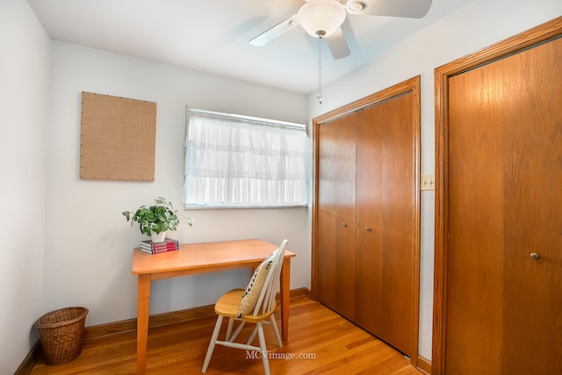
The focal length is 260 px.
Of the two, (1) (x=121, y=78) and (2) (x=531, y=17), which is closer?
(2) (x=531, y=17)

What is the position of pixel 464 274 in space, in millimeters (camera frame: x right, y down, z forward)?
(1143, 540, 1640)

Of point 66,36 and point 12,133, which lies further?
point 66,36

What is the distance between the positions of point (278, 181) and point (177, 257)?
1.38 meters

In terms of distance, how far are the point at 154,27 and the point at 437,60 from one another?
78.4 inches

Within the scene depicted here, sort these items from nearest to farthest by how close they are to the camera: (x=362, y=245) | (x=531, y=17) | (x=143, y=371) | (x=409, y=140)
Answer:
(x=531, y=17) < (x=143, y=371) < (x=409, y=140) < (x=362, y=245)

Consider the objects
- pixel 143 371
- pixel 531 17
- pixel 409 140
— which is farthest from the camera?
pixel 409 140

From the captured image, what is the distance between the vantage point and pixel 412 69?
77.5 inches

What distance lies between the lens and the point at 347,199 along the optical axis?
8.46ft

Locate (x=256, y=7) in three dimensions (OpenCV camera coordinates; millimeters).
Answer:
(-152, -1132, 1659)

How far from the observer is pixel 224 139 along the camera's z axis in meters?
2.67

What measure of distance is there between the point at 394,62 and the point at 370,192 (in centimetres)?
107

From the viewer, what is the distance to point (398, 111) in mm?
2084

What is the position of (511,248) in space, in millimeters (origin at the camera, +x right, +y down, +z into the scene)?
(1256, 330, 1438)

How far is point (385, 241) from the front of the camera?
216 centimetres

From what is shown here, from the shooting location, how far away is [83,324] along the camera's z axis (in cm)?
197

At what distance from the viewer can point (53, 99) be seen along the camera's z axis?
208 cm

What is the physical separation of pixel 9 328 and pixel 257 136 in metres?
2.32

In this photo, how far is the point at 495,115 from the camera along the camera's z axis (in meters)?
1.51

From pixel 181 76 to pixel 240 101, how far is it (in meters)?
0.61

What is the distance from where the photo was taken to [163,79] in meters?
2.46

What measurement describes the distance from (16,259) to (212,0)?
6.53 feet
